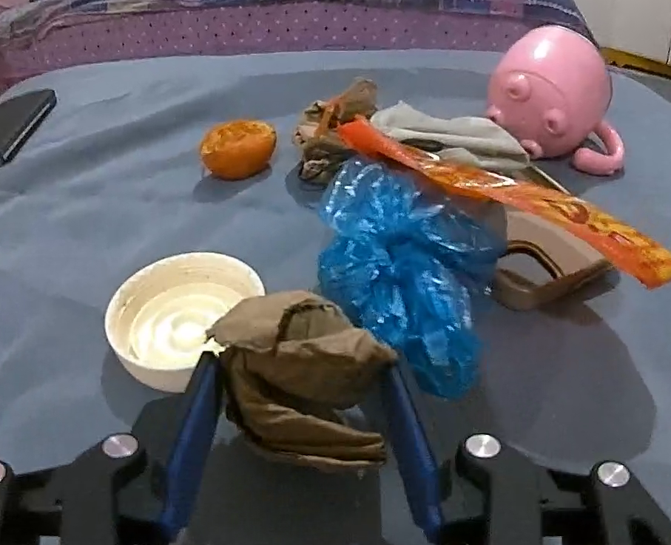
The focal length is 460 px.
Prompt: Give me the range from the camera to point <417, 481>. (Unit: cm)
Response: 7.9 cm

Prompt: what depth is point <277, 399> at
(Unit: cm)
Response: 11.7 cm

Prompt: Give me the direct distance from point <417, 481> to point <658, 231>. (Unit: cm)
Response: 21.8 cm

Prompt: Point <440, 296> vs point <616, 70>, which is nearer the lens?
Response: Point <440, 296>

